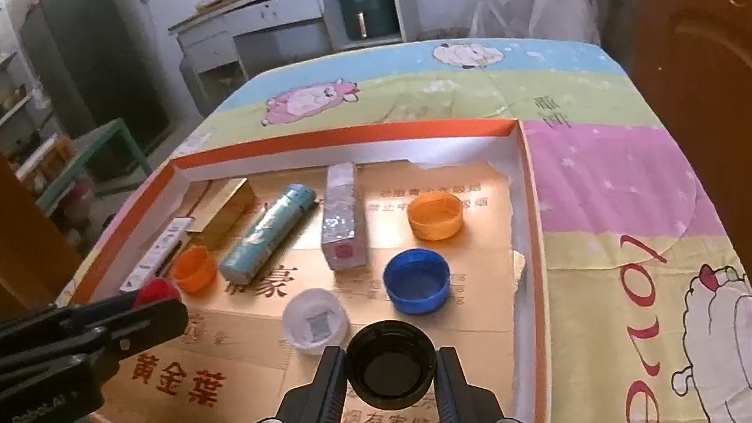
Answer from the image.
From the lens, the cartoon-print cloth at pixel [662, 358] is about 13.4 cm away.
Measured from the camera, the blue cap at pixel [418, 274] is 17.6 cm away.
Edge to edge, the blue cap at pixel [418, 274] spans 3.0 cm.
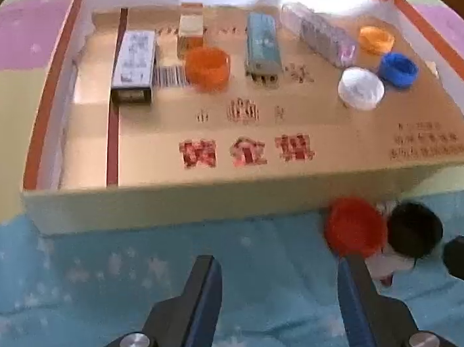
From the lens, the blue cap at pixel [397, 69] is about 31.0 cm away.
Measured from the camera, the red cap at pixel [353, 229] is 19.7 cm away.
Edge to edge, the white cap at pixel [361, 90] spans 3.1 cm.
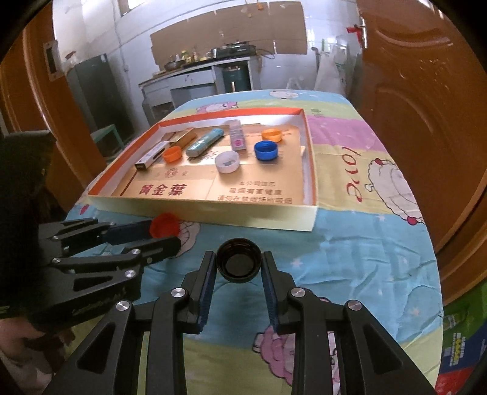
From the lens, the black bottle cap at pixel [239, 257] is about 12.8 cm away.
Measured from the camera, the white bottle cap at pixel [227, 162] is 23.2 cm away.
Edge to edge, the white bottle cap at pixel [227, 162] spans 3.0 cm.
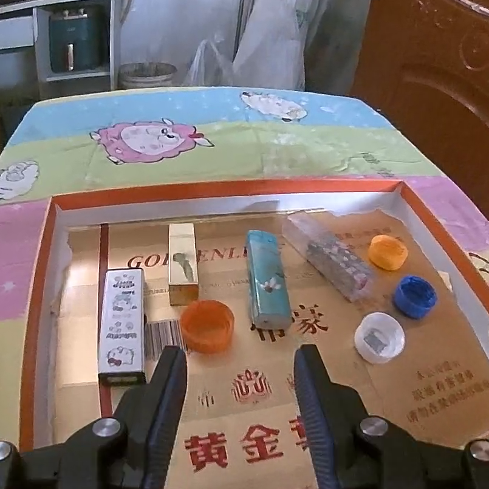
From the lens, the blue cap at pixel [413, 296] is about 24.3 cm away.
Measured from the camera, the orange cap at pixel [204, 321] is 21.0 cm away.
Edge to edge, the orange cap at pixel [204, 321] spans 3.0 cm.
